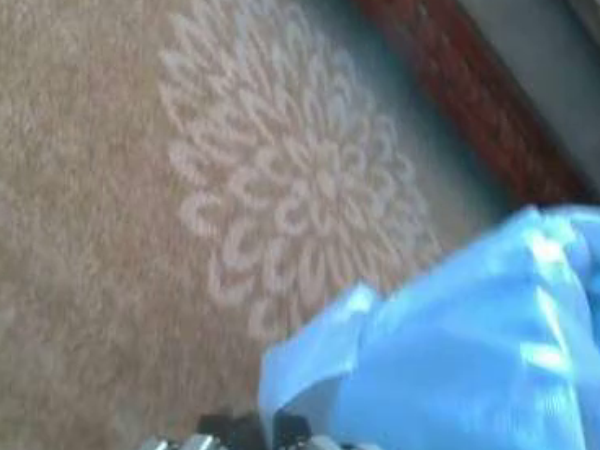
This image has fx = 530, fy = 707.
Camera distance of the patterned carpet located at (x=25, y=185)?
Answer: 14.7in
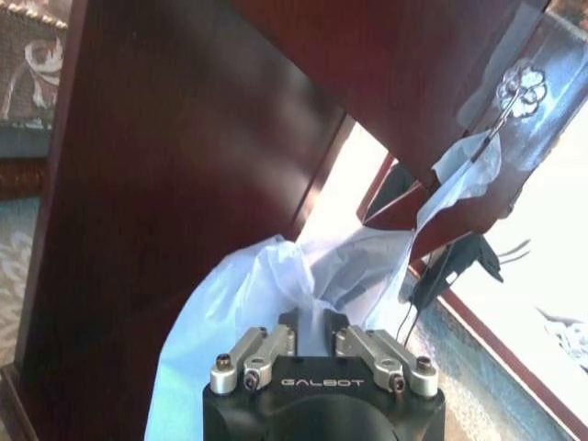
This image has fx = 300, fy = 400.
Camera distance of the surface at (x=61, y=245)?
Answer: 18.0in
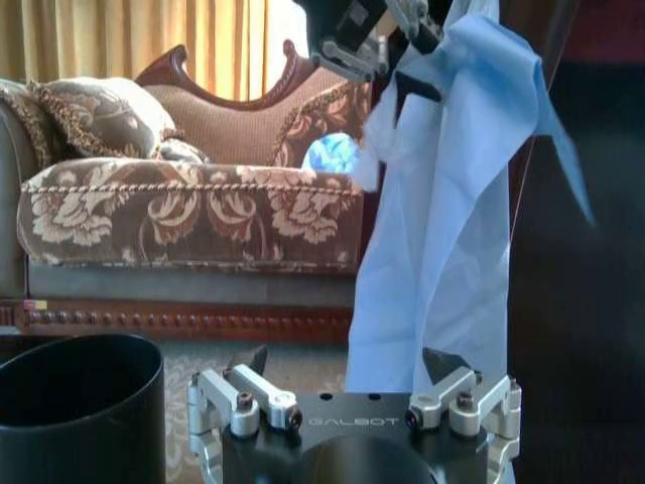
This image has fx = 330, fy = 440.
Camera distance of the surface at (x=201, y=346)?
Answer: 44.5in
